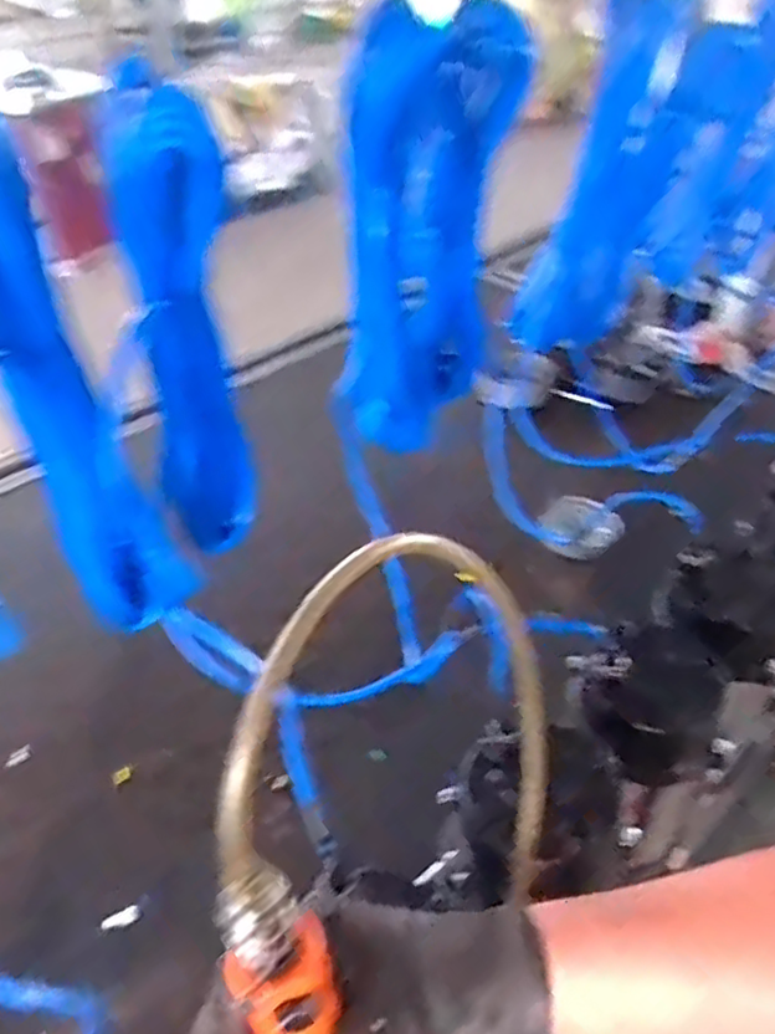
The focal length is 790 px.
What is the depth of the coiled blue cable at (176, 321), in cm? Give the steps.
Edges: (142, 58), (223, 552)
Real size ~ 34.6 cm
Size in pixels = sqrt((223 - 142)**2 + (552 - 58)**2) = 501 px
Depth = focal length * real size / size in pixels = 790 * 34.6 / 501 = 54.6 cm
